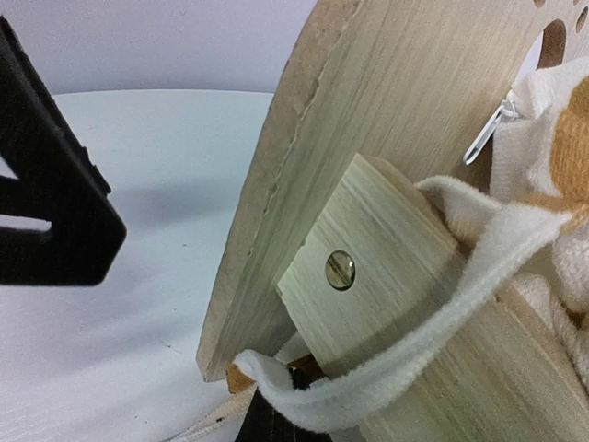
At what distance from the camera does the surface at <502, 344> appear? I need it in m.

0.045 metres

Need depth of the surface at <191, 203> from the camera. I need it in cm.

23.5 centimetres

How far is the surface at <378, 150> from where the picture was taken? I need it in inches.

3.0 inches

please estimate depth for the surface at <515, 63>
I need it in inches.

3.1 inches

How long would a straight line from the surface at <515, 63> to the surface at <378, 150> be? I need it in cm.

6.6 centimetres

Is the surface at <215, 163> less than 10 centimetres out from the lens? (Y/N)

N

